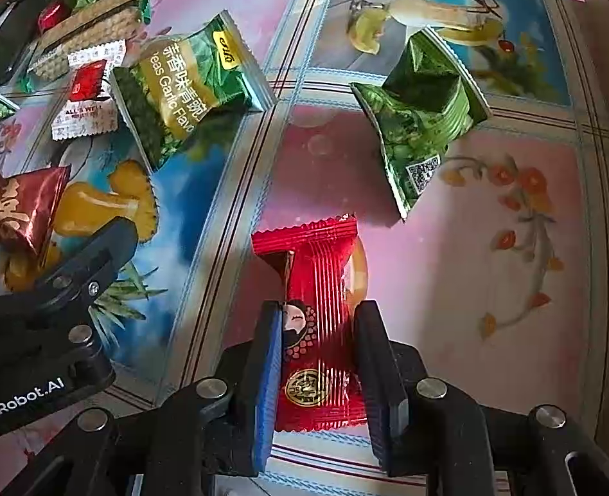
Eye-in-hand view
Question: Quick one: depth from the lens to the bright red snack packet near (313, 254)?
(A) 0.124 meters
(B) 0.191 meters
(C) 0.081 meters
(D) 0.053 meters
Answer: A

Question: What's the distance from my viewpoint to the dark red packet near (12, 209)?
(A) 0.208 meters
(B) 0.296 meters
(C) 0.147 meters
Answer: C

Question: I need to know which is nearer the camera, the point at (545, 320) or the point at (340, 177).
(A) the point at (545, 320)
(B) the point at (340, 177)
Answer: A

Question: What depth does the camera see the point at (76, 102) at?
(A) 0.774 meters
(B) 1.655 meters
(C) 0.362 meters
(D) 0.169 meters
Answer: D

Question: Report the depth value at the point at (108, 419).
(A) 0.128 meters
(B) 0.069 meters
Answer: B

